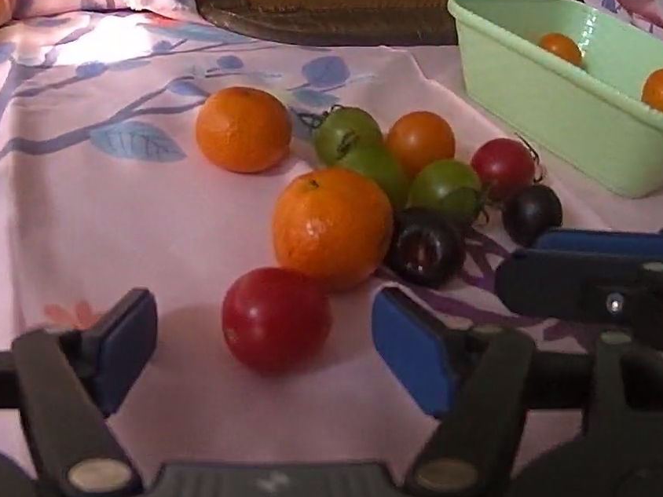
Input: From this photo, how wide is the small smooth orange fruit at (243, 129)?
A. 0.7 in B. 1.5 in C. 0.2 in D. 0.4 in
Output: B. 1.5 in
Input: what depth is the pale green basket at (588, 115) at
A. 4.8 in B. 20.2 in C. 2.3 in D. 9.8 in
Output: D. 9.8 in
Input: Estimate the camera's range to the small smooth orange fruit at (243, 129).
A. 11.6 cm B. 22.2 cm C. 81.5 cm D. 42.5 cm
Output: B. 22.2 cm
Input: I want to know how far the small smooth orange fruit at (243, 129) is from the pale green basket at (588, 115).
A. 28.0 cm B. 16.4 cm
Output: B. 16.4 cm
